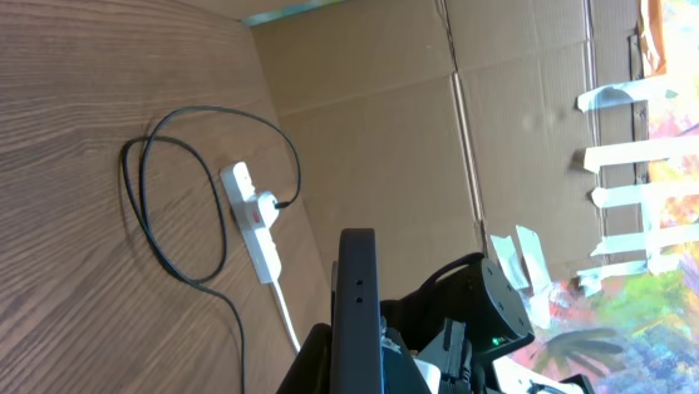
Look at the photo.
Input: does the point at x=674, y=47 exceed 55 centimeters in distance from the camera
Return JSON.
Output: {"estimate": true}
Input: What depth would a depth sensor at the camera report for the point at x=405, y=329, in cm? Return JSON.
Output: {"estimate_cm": 28.9}
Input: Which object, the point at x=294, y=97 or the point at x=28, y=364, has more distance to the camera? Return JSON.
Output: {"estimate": "point at x=294, y=97"}
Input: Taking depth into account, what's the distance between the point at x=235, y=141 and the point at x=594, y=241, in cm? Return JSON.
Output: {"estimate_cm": 92.9}
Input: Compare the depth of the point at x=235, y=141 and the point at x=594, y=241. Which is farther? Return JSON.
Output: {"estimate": "point at x=594, y=241"}
